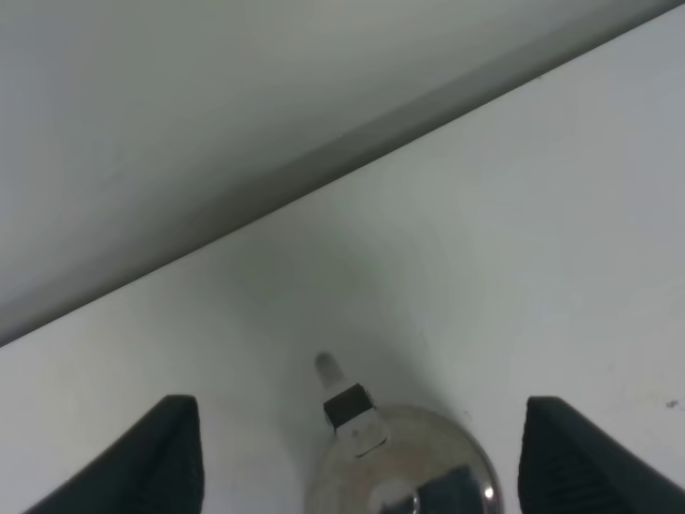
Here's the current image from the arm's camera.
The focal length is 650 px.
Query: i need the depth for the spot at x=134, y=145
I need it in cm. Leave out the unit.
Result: 35
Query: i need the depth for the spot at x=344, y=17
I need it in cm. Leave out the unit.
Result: 35
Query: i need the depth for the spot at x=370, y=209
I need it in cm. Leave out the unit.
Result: 39
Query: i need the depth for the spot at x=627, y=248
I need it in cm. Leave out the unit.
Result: 36
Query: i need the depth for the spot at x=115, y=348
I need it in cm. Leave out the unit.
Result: 38
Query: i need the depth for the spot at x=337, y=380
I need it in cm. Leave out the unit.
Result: 35
